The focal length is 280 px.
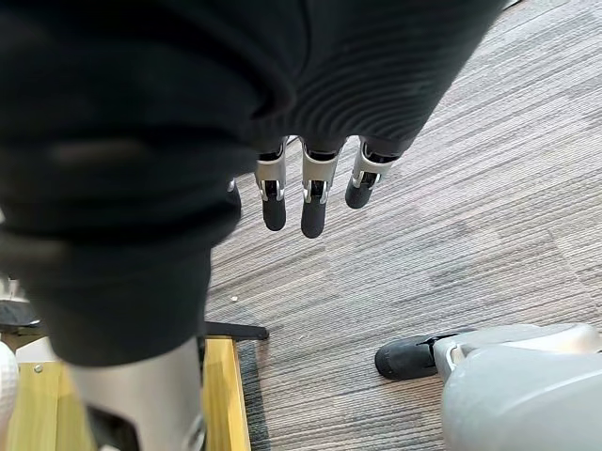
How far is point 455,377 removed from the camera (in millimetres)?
174

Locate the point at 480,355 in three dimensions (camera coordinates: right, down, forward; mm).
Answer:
(122, 78, 185)

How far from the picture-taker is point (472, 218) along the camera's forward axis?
53.3 centimetres

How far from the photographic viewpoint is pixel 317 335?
1.933ft

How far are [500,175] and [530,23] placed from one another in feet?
1.21

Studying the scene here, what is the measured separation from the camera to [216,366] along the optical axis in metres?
0.54

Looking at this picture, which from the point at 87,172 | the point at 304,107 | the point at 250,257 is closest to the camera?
the point at 87,172

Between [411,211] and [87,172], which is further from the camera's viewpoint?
[411,211]

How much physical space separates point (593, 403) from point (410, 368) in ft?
1.40

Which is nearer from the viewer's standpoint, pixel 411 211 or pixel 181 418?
pixel 181 418

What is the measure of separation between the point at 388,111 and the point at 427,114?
0.062 ft

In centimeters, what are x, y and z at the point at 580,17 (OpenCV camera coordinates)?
(58.8, -44.9, 55.3)

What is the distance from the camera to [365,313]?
0.56m

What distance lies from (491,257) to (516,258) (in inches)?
1.44

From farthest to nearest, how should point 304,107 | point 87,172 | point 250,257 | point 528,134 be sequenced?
point 250,257 > point 528,134 > point 304,107 > point 87,172

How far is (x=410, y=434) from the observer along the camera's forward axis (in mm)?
475

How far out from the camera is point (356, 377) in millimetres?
536

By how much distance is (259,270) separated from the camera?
2.291ft

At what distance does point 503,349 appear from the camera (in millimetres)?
185

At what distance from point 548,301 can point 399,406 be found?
29.9 cm

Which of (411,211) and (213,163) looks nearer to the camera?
(213,163)

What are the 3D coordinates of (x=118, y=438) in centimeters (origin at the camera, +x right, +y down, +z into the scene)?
(-3.6, 4.2, 5.8)

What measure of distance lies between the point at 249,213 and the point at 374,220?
0.33 metres
